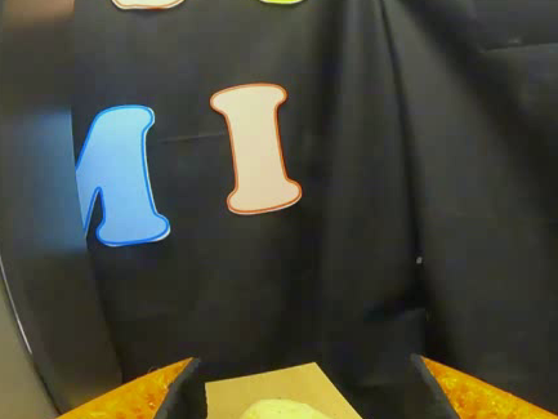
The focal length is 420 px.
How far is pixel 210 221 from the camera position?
821 millimetres

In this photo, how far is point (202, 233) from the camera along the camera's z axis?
0.82 m

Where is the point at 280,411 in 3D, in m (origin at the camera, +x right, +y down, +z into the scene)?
(-0.002, 0.303, 0.483)

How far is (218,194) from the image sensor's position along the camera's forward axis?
82.1 cm

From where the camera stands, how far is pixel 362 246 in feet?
2.86

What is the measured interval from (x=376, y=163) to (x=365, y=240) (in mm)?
191

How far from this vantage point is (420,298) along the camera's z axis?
2.934 ft

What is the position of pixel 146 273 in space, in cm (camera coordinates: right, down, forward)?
(-26.9, 14.8, 79.1)

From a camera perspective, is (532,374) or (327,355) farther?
(327,355)

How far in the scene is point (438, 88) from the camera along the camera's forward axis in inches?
30.35

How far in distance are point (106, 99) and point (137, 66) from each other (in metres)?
0.10

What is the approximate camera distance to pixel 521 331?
696 millimetres

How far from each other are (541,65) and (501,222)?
0.36 meters

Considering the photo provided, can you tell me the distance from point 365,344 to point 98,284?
2.008 feet

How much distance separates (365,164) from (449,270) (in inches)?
12.34

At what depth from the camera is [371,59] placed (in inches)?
32.96

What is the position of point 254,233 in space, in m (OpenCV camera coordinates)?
(-0.051, 0.058, 0.846)

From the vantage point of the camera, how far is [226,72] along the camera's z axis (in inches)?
31.82

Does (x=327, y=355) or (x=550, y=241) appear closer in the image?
(x=550, y=241)

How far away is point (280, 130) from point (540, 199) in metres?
0.55
